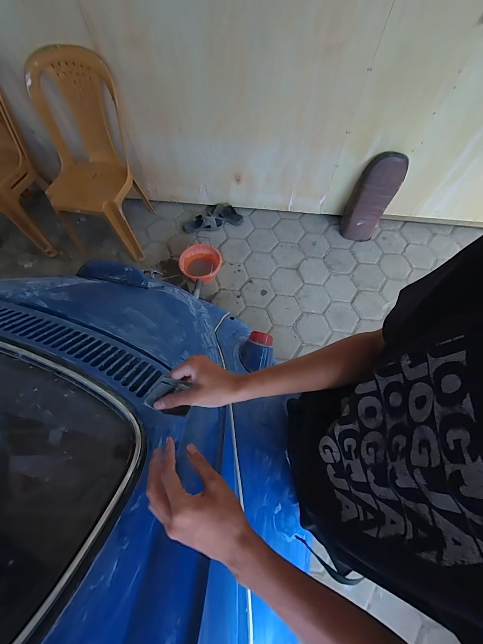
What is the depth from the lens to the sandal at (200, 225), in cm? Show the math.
Opposite edges: (182, 226), (223, 222)
Real span parallel to the image plane ~ 28.8 cm
Span in the image = sqrt((223 - 182)**2 + (226 - 222)**2) = 41 px
Focal length ~ 270 px
Depth = focal length * real span / span in the image = 270 * 28.8 / 41 = 189.7 cm
